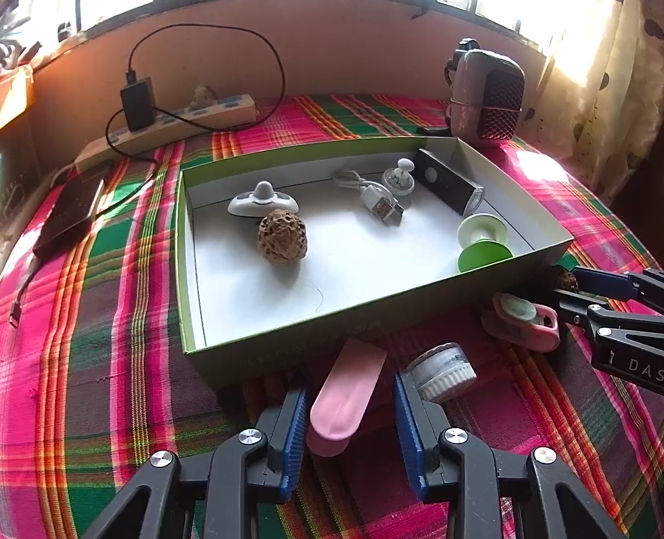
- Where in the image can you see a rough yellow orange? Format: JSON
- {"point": null}
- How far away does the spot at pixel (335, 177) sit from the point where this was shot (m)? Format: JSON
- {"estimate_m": 0.231}
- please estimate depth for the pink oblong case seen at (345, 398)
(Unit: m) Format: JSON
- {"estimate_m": 0.099}
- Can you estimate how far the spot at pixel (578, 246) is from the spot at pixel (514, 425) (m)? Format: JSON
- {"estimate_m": 0.205}
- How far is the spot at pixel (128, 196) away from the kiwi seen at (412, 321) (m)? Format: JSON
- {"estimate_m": null}
